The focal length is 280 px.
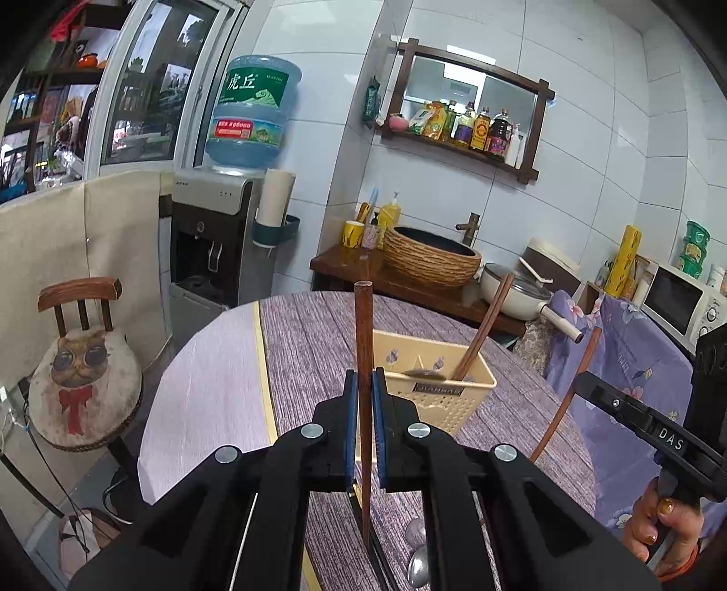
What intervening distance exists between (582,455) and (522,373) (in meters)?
0.263

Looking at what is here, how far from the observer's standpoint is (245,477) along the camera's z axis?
0.204 ft

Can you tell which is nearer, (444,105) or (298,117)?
(298,117)

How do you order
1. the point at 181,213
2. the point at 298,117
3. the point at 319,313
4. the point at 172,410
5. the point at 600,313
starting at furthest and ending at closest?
the point at 600,313, the point at 298,117, the point at 181,213, the point at 319,313, the point at 172,410

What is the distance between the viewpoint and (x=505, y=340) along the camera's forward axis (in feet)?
2.967

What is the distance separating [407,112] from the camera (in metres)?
1.039

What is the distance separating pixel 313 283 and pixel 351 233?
0.918 feet

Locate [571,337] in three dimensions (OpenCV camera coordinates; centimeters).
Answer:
(63.7, 9.9, 68.0)

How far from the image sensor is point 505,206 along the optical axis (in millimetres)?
1104

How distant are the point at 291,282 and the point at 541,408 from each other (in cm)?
91.9

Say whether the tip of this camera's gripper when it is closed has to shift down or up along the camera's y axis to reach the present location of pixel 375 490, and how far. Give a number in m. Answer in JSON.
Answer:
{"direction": "down", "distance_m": 0.179}

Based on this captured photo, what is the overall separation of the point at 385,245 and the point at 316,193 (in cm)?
30.7

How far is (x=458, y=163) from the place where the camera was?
3.558 ft

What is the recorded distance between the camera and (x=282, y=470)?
0.061 metres

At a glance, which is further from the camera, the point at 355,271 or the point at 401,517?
the point at 355,271

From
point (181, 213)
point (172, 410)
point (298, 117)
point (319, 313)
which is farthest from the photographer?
point (298, 117)

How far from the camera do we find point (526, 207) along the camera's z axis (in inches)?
42.48

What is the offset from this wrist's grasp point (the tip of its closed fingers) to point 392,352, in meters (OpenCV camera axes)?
(0.032, 0.018, 0.177)

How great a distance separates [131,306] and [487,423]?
103.6cm

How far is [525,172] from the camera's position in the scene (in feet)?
3.158

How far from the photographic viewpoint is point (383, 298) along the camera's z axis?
75.2 cm

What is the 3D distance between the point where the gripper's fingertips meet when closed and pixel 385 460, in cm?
6.2

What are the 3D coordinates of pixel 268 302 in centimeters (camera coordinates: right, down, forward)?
(-20.9, -0.6, 58.3)

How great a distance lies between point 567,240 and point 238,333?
55.74 inches

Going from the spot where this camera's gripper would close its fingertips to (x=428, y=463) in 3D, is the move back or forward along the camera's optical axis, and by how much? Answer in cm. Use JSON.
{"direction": "back", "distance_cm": 6.6}

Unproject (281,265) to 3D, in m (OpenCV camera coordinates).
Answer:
(-0.318, -0.153, 1.026)

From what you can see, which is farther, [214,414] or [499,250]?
[499,250]
